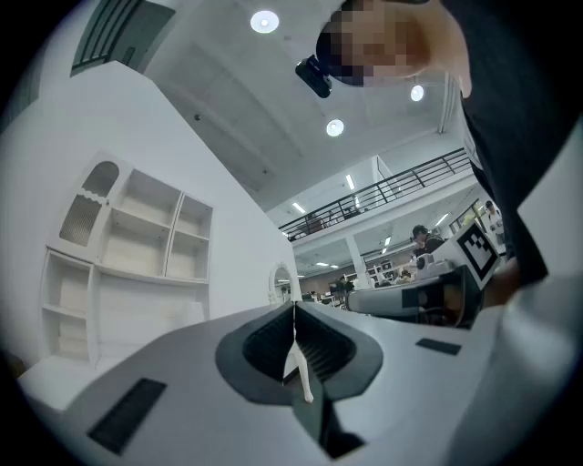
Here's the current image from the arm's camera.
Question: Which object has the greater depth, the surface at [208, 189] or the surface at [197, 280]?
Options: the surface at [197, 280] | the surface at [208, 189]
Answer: the surface at [208, 189]

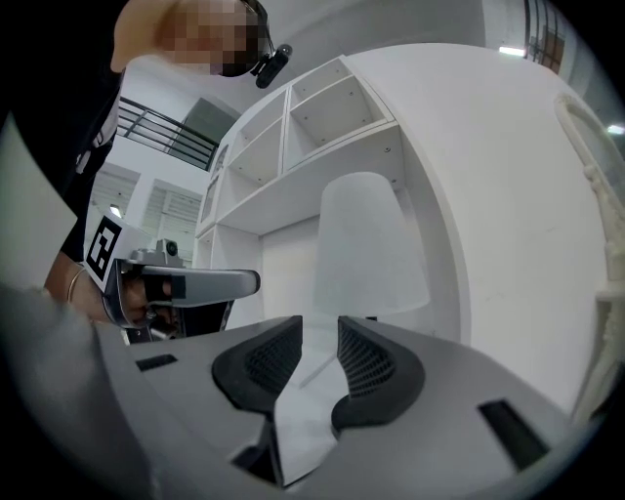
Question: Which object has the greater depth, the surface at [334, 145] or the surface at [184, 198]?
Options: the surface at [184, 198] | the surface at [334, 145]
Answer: the surface at [184, 198]

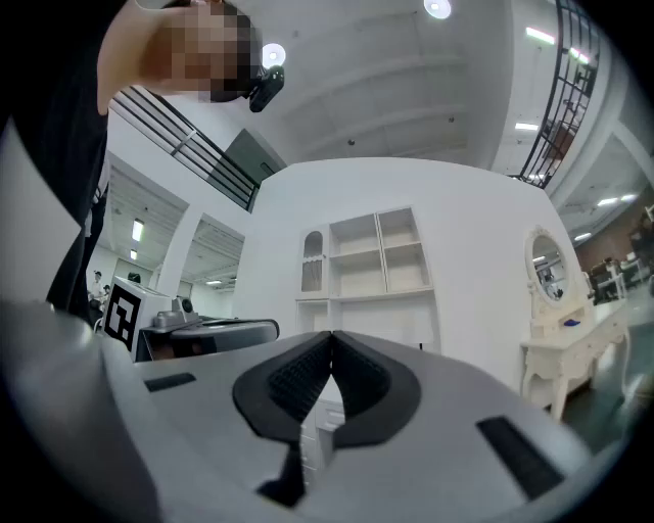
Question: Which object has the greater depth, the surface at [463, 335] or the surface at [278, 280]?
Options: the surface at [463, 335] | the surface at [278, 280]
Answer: the surface at [278, 280]

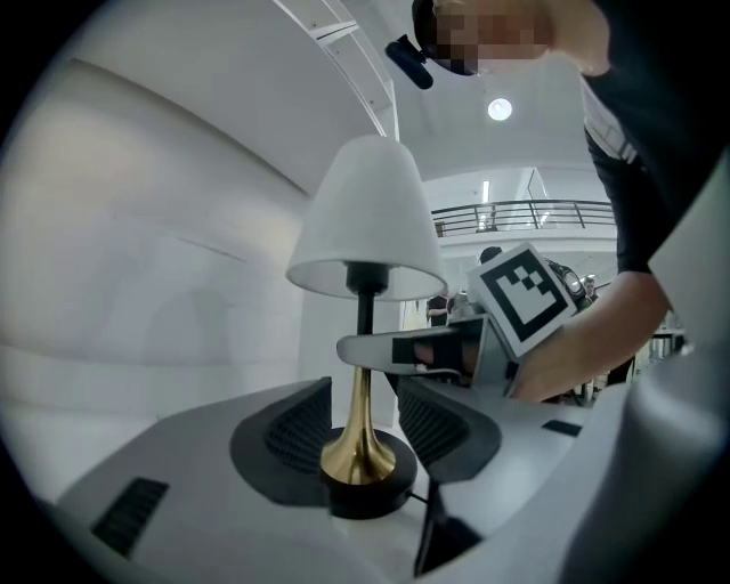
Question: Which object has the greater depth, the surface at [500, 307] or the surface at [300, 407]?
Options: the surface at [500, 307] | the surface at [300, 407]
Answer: the surface at [500, 307]

